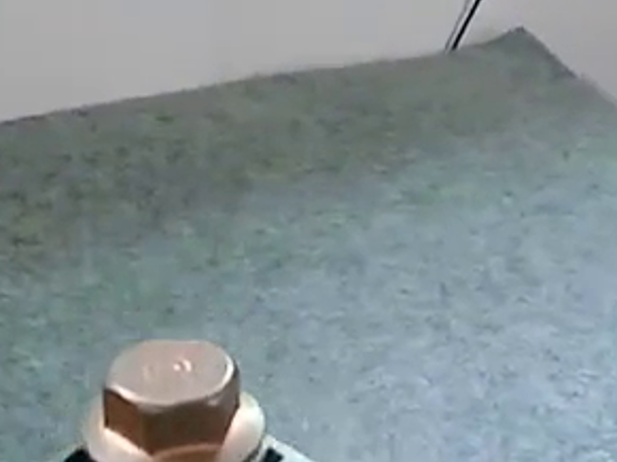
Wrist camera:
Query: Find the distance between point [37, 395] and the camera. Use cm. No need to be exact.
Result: about 38 cm
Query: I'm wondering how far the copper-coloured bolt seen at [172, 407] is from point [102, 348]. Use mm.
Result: about 308 mm
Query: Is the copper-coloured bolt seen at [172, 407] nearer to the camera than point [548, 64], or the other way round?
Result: the copper-coloured bolt seen at [172, 407]
